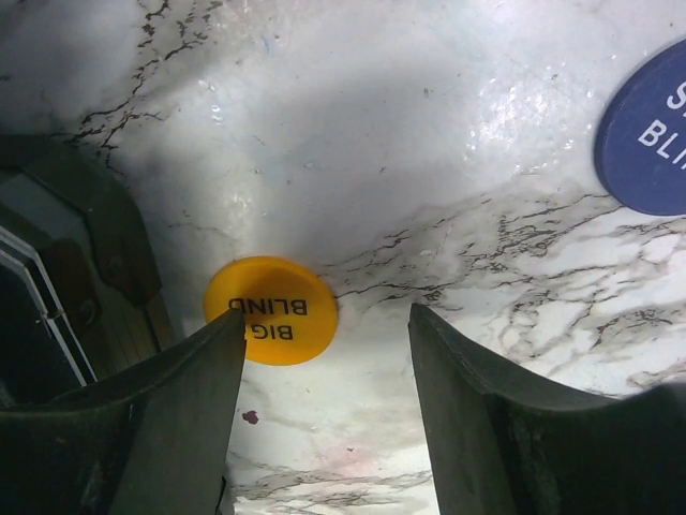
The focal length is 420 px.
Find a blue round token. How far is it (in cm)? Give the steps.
Pixel: (641, 131)
Opposite edges: (640, 69), (640, 211)
Size in pixels = 211 - 69 = 142 px
Physical size ≈ 3.9 cm
Depth = focal length × physical size / size in pixels = 420 × 3.9 / 142 = 11.5 cm
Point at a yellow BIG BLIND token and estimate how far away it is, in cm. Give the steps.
Pixel: (286, 305)
Opposite edges: (226, 266), (320, 352)
Size in pixels = √((320 - 226)² + (352 - 266)²) = 127 px
Physical size ≈ 4.9 cm
Depth = focal length × physical size / size in pixels = 420 × 4.9 / 127 = 16.2 cm
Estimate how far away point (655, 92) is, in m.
0.105
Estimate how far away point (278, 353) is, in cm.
16.3
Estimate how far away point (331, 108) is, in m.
0.114
